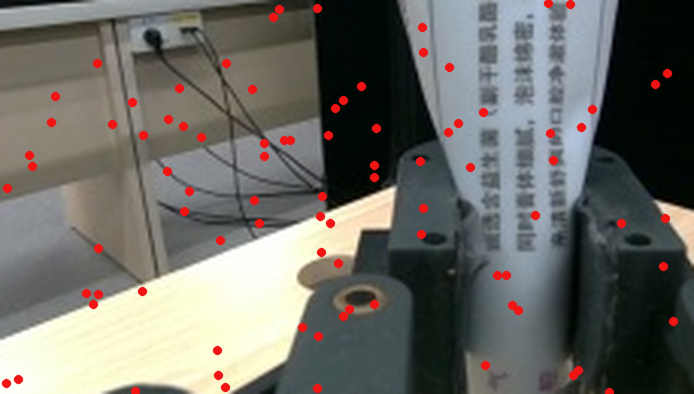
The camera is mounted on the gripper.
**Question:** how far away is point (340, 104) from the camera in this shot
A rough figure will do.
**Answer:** 1.5 meters

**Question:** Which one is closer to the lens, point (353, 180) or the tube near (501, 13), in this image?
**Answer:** The tube near (501, 13)

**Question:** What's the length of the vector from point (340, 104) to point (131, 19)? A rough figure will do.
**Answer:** 0.5 meters

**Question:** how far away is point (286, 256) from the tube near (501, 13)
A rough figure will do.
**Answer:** 0.4 meters

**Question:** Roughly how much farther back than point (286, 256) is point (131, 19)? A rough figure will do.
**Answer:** 1.1 meters

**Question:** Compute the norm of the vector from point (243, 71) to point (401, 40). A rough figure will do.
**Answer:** 0.6 meters

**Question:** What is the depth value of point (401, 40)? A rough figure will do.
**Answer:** 1.3 meters

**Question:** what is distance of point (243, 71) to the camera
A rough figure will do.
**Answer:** 1.7 meters

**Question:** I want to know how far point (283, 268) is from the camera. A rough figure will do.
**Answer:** 0.5 meters

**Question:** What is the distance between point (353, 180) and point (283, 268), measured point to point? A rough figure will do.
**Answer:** 1.2 meters

